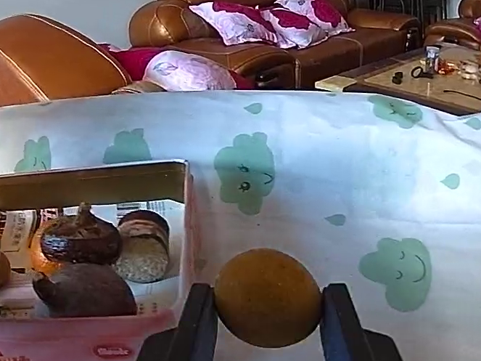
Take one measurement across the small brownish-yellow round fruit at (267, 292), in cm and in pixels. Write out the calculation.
True span ≈ 2.7 cm
Endpoints: (263, 247), (273, 348)
Span in the image = sqrt((273 - 263)^2 + (348 - 247)^2) = 101 px
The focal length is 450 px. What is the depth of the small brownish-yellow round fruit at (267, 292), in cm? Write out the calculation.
Distance = focal length * true span / span in the image = 450 * 2.7 / 101 = 12.0 cm
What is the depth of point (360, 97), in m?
0.35
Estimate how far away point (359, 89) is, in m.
1.67
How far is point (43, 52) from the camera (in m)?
1.14
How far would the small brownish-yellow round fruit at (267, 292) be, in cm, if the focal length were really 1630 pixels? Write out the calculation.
Distance = focal length * true span / span in the image = 1630 * 2.7 / 101 = 43.6 cm
